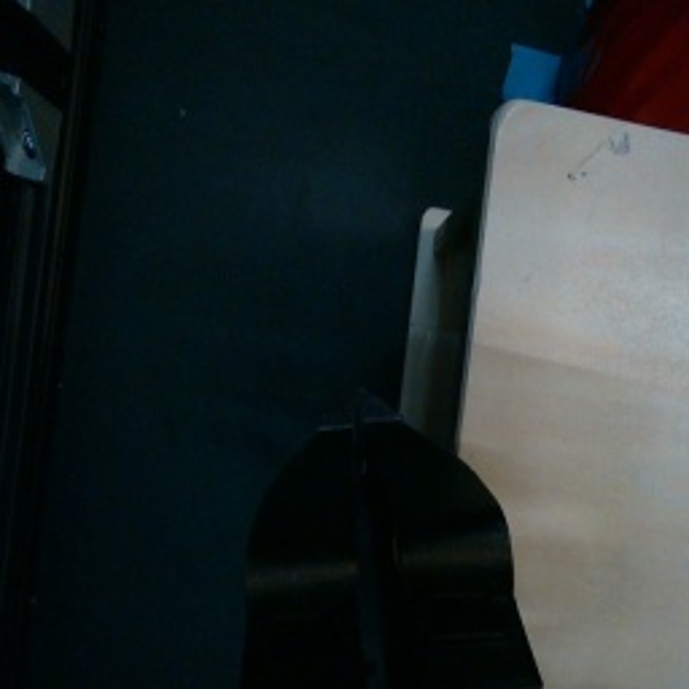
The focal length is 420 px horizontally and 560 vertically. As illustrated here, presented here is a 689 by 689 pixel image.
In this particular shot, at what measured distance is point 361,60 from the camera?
0.868 ft

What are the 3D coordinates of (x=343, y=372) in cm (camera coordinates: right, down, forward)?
(-0.1, 1.3, 26.6)

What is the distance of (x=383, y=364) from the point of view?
0.267 metres

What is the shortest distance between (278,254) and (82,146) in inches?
5.20

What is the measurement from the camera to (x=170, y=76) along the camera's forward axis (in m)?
0.262

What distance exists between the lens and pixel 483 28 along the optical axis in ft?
0.872

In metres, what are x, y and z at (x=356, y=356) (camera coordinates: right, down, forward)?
(0.008, 0.005, 0.266)

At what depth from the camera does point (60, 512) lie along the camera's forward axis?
26.4 centimetres

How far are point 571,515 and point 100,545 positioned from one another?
0.268 m

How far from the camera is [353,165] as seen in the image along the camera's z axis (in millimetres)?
265

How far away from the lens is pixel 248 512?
266mm

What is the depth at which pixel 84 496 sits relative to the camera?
0.264m

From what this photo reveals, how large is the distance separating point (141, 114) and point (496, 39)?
0.229 meters

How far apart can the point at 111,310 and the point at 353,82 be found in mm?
187

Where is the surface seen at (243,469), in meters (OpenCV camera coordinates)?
(-0.064, 0.059, 0.265)

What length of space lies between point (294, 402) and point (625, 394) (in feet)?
0.587

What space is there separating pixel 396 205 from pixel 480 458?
15.9 centimetres

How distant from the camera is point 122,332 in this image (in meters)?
0.262
